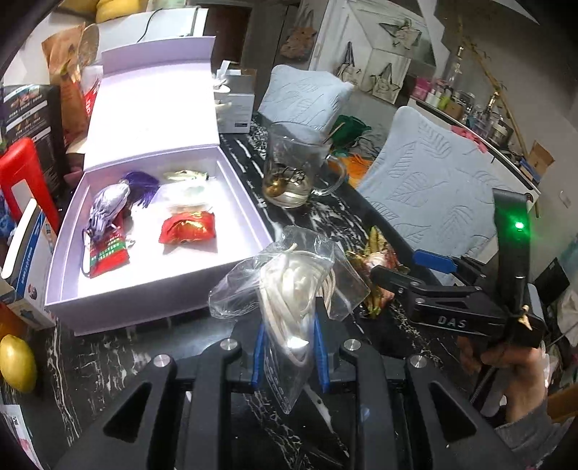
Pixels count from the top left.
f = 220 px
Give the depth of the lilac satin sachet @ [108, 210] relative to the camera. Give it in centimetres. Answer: About 18.5 centimetres.
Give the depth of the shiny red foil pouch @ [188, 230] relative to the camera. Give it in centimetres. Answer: About 22.1 centimetres.
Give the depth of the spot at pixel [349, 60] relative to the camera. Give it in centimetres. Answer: About 147.5 centimetres.
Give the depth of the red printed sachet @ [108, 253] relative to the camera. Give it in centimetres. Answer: About 18.6 centimetres.
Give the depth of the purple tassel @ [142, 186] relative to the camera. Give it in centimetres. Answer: About 26.0 centimetres.
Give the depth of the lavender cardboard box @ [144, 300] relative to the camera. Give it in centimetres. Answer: About 15.0 centimetres.
